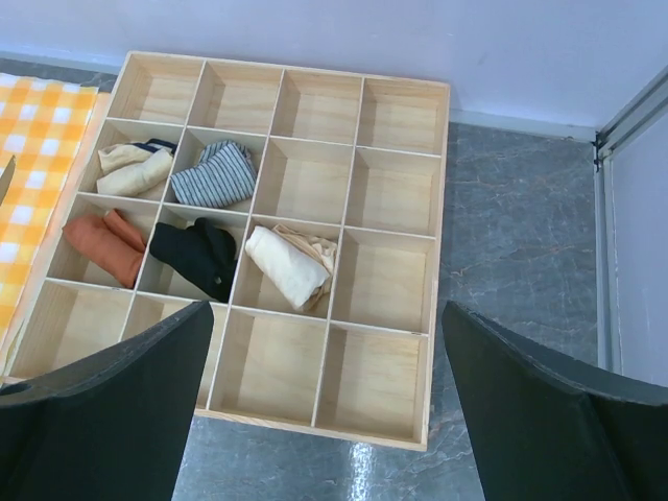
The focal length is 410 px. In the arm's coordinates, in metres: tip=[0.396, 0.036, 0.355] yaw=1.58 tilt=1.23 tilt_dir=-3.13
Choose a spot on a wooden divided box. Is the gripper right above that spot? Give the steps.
Wooden divided box: at (347, 146)
Spot straight below the gripper: (334, 374)
Offset right in the image ≈ 0.018 m
Offset up in the image ≈ 0.270 m
Image right, in the arm's axes = (cos(yaw), sin(yaw)) = (cos(1.58), sin(1.58)) = (-0.009, 1.000)
Image up, in the arm's axes = (-sin(yaw), cos(yaw)) = (-1.000, -0.009)
Move = offset right × image right + offset up × image up = 0.018 × (-0.009, 1.000) + 0.270 × (-1.000, -0.009) = (-0.270, 0.016) m
Goal = tip + move = (0.396, 0.036) + (-0.270, 0.016) = (0.126, 0.052) m
Length of the move = √((-0.270)² + 0.016²) = 0.270 m
Lined up (within 0.02 m)? 0.270 ≥ 0.02, so no
